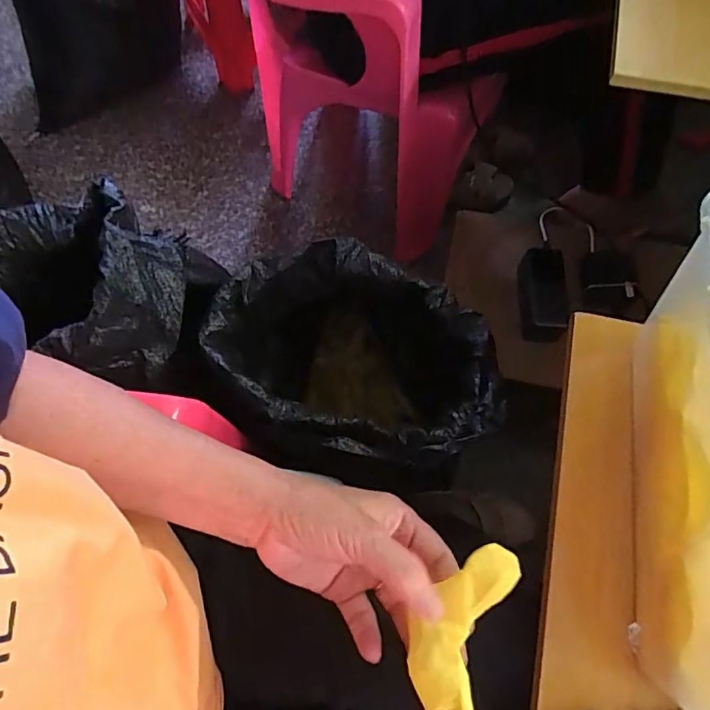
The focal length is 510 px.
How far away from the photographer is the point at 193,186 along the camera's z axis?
1111 mm

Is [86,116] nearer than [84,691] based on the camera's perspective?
No

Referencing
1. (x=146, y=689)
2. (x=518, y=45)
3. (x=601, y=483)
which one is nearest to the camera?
(x=146, y=689)

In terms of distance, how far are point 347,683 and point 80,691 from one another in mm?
233

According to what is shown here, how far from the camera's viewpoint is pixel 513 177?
1.069m

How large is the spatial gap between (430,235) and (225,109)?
0.611 m

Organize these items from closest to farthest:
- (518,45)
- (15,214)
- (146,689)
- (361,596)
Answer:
(146,689) < (361,596) < (15,214) < (518,45)

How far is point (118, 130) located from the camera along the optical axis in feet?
3.927

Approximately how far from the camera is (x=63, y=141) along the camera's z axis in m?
1.154

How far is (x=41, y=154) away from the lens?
1176 millimetres

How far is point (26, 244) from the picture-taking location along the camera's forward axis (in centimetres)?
51.8

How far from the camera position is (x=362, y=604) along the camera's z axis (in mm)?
325

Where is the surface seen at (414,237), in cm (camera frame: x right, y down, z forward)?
(11.9, -23.3, 102.0)

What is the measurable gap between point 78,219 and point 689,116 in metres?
0.818

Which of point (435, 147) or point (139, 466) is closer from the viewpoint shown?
point (139, 466)

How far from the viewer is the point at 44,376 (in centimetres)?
32.7

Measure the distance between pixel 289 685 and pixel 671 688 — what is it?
27.2 cm

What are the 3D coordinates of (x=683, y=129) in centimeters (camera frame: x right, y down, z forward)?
(48.0, -32.8, 74.9)

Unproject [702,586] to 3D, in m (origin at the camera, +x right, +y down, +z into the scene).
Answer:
(0.180, 0.120, 0.267)

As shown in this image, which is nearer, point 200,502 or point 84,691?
point 84,691

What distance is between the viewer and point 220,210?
106.8 cm

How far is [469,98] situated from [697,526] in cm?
66.7

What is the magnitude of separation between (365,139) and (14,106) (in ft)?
2.777
